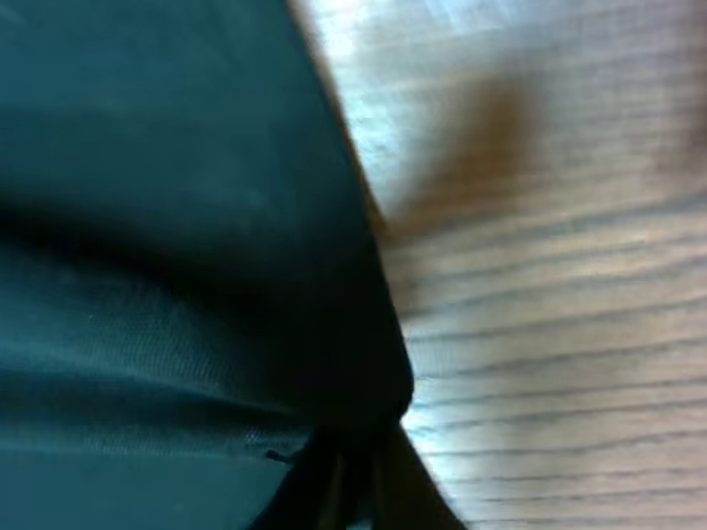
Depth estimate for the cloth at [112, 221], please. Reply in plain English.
Along the camera's viewing axis, the cloth at [112, 221] is 13.9 centimetres out.
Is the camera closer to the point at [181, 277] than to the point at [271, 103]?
no
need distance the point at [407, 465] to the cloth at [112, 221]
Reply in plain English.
The distance separating the point at [407, 465] and the cloth at [112, 221] is roughly 11.2 centimetres.
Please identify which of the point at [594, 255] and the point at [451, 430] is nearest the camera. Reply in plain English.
In the comparison between the point at [594, 255] and the point at [451, 430], the closer to the camera is the point at [594, 255].
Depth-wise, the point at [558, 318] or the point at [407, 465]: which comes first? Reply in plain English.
Of the point at [407, 465] and the point at [558, 318], the one nearer the lens is the point at [407, 465].
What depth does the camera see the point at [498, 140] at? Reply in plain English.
From the lens, the point at [498, 140] is about 11.4 centimetres away.
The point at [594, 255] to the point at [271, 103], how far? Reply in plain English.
As the crow flies, the point at [594, 255] to the point at [271, 103] is 9.0 centimetres.
